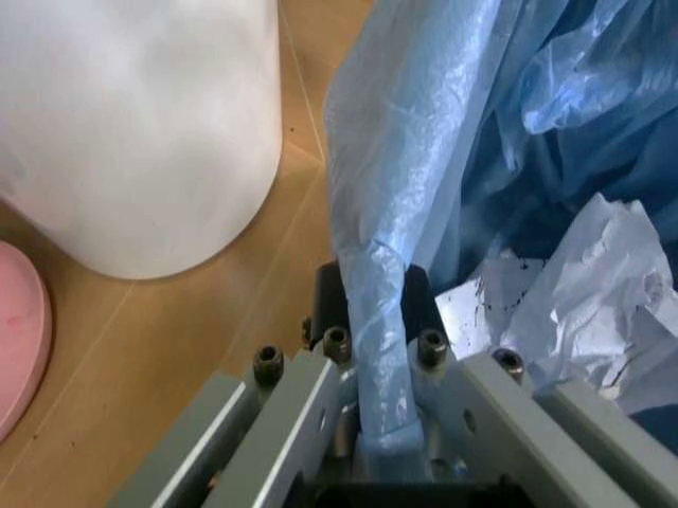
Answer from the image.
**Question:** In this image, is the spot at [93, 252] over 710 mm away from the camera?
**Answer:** nope

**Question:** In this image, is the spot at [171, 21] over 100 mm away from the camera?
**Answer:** yep

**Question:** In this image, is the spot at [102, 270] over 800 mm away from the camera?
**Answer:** nope

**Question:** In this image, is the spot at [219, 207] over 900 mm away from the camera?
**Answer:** nope

